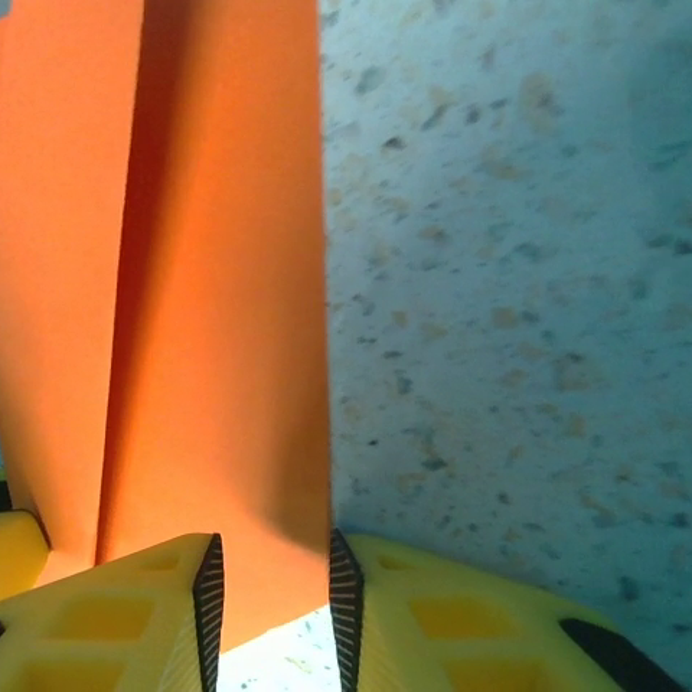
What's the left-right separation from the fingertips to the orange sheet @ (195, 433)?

0.6in left

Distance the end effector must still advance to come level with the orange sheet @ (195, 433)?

0.8in

